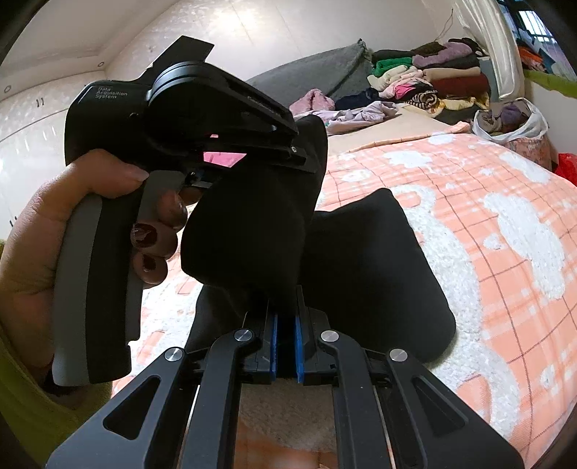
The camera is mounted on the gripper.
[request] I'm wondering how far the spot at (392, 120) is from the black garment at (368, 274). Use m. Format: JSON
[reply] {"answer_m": 0.858}
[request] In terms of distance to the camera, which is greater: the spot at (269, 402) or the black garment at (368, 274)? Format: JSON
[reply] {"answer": "black garment at (368, 274)"}
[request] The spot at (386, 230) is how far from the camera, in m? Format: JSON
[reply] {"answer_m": 0.213}
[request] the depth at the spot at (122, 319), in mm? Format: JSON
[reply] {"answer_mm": 66}
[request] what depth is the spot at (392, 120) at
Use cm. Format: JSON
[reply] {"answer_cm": 77.1}
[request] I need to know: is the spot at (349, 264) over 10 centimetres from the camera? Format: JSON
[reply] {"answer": true}
